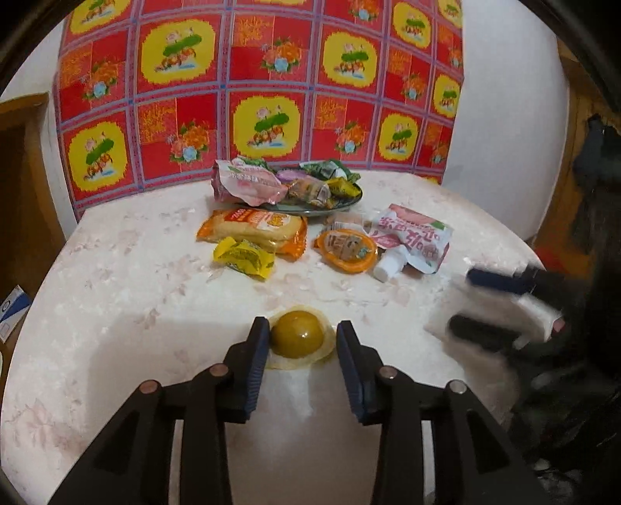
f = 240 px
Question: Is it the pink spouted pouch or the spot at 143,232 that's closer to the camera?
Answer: pink spouted pouch

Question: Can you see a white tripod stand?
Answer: no

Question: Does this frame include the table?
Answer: yes

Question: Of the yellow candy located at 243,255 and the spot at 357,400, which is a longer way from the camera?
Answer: yellow candy located at 243,255

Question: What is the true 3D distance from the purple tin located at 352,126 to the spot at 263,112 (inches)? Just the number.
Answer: can't see any purple tin

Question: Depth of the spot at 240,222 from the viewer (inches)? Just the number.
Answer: 7.4

